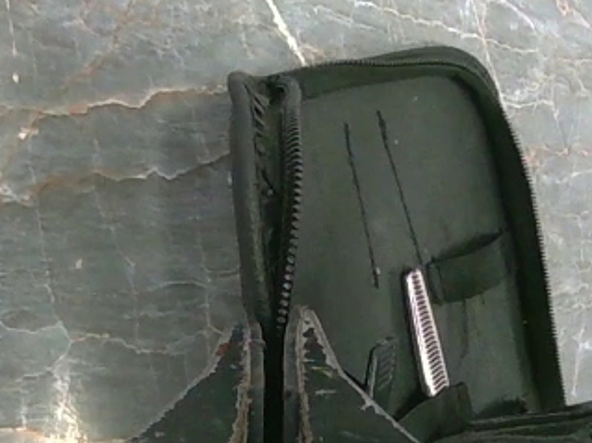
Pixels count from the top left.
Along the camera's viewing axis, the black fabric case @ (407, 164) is 9.9 in out.
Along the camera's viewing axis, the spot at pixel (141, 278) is 8.1 in out.
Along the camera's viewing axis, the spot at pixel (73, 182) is 7.7 in out.
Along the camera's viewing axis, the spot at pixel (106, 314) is 7.8 in out.
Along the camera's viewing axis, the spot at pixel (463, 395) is 10.1 in out.
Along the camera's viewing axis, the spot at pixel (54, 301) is 7.6 in out.
